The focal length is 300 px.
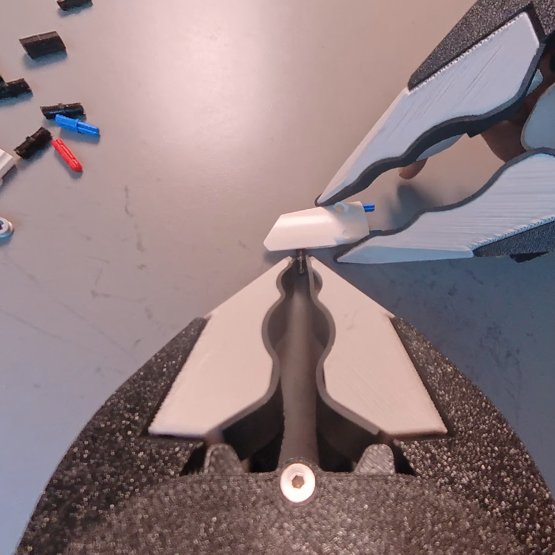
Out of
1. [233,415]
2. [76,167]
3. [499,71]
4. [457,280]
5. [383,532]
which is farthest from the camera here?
[457,280]

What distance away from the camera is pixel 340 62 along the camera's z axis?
20.0 centimetres

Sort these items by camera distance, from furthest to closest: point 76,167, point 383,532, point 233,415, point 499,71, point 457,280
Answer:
point 457,280, point 76,167, point 499,71, point 233,415, point 383,532

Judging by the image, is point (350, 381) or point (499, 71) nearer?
point (350, 381)

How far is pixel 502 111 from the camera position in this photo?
0.11m

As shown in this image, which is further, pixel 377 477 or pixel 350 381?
pixel 350 381

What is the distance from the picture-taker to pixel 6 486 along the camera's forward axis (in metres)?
0.11

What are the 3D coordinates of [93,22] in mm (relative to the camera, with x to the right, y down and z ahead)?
(-92, -129, 170)

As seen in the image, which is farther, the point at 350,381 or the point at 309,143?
the point at 309,143

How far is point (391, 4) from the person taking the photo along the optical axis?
22.5 centimetres

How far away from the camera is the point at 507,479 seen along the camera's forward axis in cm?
5.1

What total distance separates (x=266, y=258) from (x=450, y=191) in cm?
13.4

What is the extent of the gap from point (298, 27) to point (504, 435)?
0.24 meters

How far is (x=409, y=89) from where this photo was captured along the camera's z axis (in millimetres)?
122

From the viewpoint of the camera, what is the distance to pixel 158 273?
14.4cm

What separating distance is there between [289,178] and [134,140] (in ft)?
0.26

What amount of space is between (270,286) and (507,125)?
14.0 cm

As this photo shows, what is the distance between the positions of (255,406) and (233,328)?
3.0cm

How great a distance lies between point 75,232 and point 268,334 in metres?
0.11

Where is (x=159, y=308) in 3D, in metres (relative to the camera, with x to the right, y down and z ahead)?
(-0.052, 0.015, 0.140)

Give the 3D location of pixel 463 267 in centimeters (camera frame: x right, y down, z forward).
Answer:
(11.7, -0.6, 17.8)

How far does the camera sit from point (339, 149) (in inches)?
7.18

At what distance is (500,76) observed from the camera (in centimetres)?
10.4
